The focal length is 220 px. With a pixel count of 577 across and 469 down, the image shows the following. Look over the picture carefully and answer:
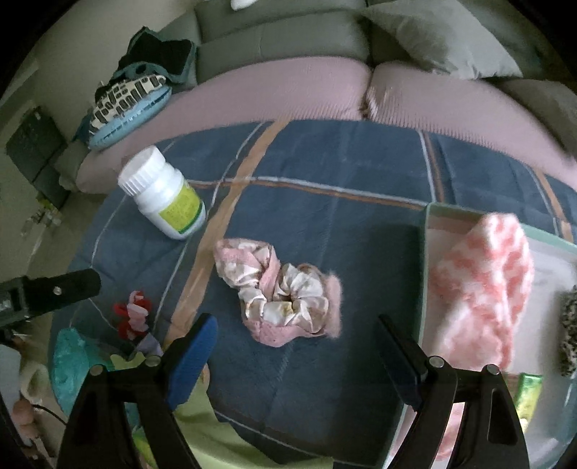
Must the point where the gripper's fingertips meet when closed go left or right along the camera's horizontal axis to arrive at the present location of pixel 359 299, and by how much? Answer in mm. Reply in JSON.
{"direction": "right", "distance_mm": 47}

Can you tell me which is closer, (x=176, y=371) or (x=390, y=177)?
(x=176, y=371)

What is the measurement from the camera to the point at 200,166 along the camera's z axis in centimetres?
27.6

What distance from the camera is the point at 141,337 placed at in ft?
0.561

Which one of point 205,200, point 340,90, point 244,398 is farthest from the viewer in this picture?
point 340,90

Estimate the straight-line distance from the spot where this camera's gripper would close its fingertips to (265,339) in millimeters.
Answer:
25

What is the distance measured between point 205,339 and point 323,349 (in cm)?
8.2

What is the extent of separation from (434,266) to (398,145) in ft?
0.547

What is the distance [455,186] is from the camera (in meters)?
0.170

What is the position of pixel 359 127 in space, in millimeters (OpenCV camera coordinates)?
(87, -163, 243)

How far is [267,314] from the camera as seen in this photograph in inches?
5.29

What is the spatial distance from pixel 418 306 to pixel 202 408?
169 millimetres

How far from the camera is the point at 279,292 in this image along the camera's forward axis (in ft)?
0.469

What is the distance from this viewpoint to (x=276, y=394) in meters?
0.130

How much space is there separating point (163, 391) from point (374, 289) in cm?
14.1

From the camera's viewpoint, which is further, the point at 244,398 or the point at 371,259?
the point at 371,259

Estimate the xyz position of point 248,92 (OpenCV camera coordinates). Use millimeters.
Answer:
(-102, -378, 413)

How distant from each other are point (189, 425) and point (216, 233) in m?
0.169

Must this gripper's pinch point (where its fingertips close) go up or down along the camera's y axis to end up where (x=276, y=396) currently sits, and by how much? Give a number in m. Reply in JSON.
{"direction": "down", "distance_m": 0.061}

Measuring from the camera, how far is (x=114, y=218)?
0.884ft

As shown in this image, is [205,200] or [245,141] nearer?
[205,200]

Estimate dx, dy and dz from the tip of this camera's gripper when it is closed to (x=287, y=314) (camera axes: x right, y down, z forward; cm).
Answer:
(-0.4, 0.0, 0.4)

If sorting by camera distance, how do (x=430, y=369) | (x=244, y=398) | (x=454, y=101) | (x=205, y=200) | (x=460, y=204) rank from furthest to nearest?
(x=454, y=101) → (x=205, y=200) → (x=460, y=204) → (x=244, y=398) → (x=430, y=369)

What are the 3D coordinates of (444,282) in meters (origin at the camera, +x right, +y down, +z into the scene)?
(0.094, 0.017, 0.113)

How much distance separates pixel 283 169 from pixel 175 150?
24.4 centimetres

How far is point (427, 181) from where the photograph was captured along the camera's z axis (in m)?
0.181

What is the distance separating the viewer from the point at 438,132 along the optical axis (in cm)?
24.0
